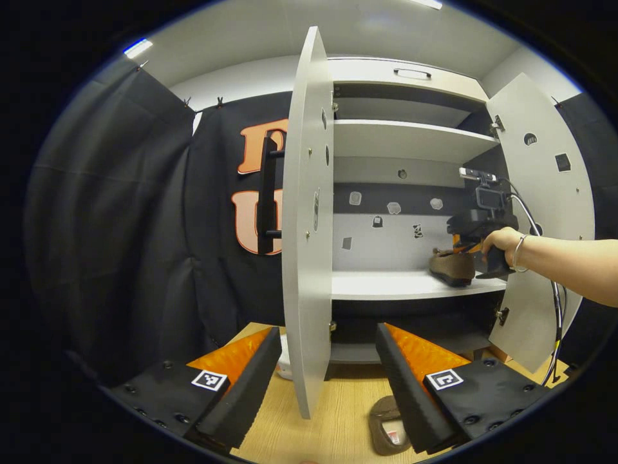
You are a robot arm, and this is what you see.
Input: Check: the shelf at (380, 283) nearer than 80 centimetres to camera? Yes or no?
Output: Yes.
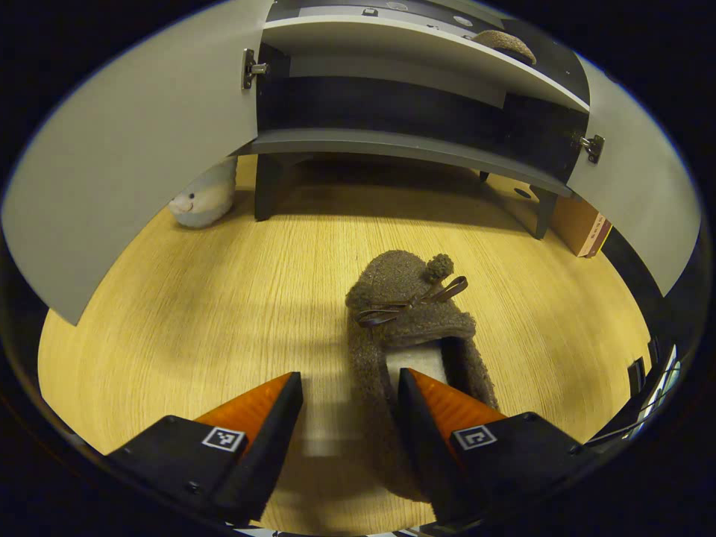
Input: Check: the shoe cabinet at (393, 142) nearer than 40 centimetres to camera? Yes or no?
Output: Yes.
